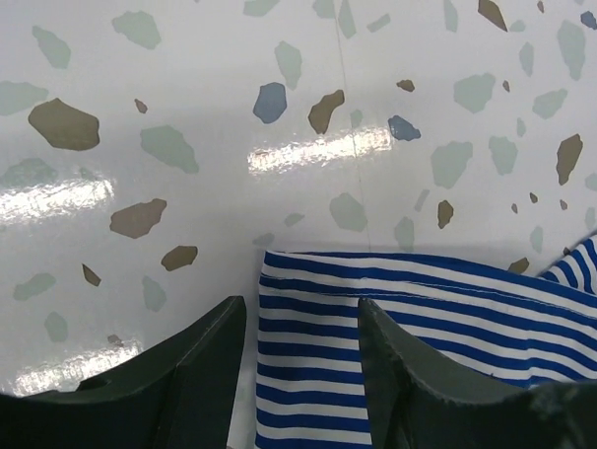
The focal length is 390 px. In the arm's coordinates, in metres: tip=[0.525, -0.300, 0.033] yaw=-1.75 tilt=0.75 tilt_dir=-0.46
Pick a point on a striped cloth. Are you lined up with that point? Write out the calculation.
Striped cloth: pixel (526, 331)
Spot straight below the gripper: (296, 297)
Gap right in the image: about 0.103 m
Gap up in the image: about -0.020 m
Image right, in the arm's axes = (cos(yaw), sin(yaw)) = (cos(-1.75), sin(-1.75)) = (-0.178, -0.984)
Image up, in the arm's axes = (-sin(yaw), cos(yaw)) = (0.984, -0.178)
Move = gap right * image right + gap up * image up = 0.103 * (-0.178, -0.984) + (-0.020) * (0.984, -0.178) = (-0.038, -0.098) m
Target = tip + move = (0.525, -0.300) + (-0.038, -0.098) = (0.487, -0.398) m
Length of the move = sqrt((-0.038)^2 + (-0.098)^2) = 0.105 m
Lined up (within 0.02 m)? 0.105 >= 0.02, so no
